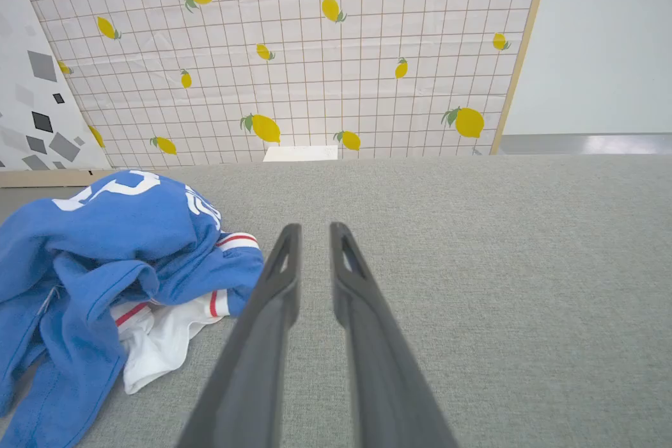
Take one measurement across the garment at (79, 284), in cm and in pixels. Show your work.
True size ~ 15.7 cm
Opposite edges: (21, 207), (152, 380)
Size in pixels = sqrt((152 - 21)**2 + (380 - 207)**2) = 217 px
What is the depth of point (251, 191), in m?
0.393
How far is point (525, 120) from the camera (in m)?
1.028
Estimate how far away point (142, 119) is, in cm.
95.7
